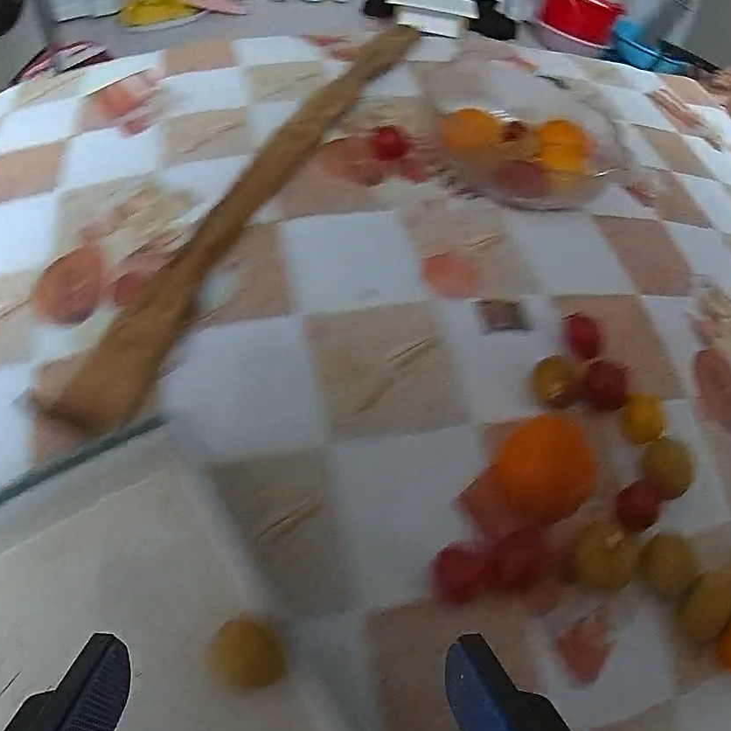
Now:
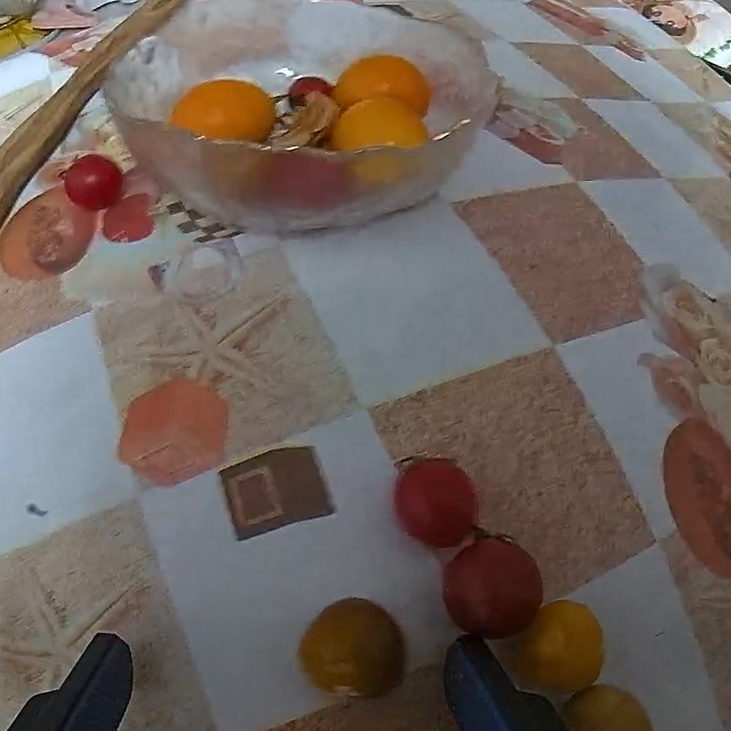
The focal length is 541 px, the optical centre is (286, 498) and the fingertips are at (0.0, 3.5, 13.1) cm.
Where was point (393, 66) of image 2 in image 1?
[569, 129]
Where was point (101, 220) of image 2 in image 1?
[397, 165]
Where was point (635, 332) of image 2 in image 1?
[683, 301]
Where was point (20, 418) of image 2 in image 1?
[353, 249]
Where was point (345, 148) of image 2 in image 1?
[543, 168]
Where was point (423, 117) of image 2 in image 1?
[581, 162]
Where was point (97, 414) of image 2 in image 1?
[403, 258]
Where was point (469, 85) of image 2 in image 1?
[608, 149]
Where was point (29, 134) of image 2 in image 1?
[330, 96]
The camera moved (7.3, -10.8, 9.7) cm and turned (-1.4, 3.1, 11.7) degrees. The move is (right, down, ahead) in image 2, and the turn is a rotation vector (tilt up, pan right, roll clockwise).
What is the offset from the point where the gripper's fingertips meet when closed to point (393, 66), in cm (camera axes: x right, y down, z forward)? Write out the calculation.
In image 1: (569, 129)
Lens distortion: too large to triangulate
Estimated depth ≈ 14.1 cm
Right of the camera ≈ 3.7 cm
Down from the camera ≈ -15.1 cm
From the fingertips = (right, down, depth) - fingertips = (3.7, -15.1, 14.1) - (0.0, 3.5, 13.1) = (3.7, -18.6, 1.0) cm
Between the fingers? no
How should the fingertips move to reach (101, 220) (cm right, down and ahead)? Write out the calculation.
In image 1: (397, 165)
Lens distortion: too large to triangulate
Estimated depth ≈ 16.8 cm
Right of the camera ≈ -6.7 cm
Down from the camera ≈ -10.0 cm
From the fingertips = (right, down, depth) - fingertips = (-6.7, -10.0, 16.8) - (0.0, 3.5, 13.1) = (-6.7, -13.5, 3.7) cm
Between the fingers? no
